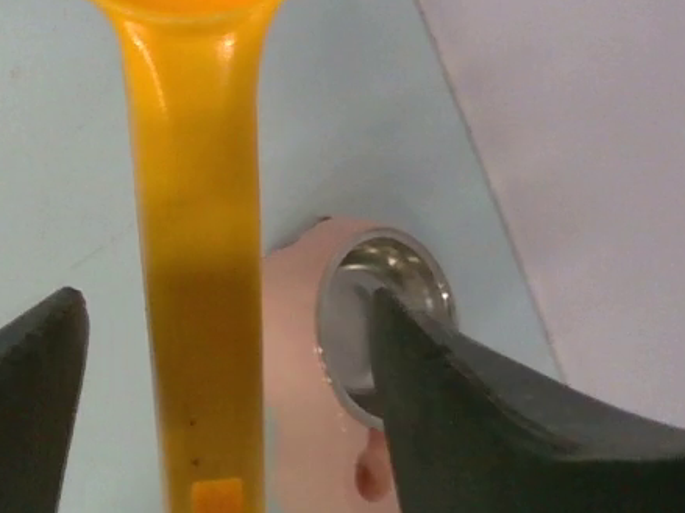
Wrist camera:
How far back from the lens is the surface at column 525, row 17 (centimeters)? ~58.8 centimeters.
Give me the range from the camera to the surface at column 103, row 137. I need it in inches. ~15.1 inches.
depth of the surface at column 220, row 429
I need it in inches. ~5.2 inches.
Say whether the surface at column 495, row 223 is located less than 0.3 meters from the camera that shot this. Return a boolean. False
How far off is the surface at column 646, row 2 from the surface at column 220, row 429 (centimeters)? ~51.9 centimeters.
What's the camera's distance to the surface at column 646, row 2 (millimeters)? ~531 millimeters.
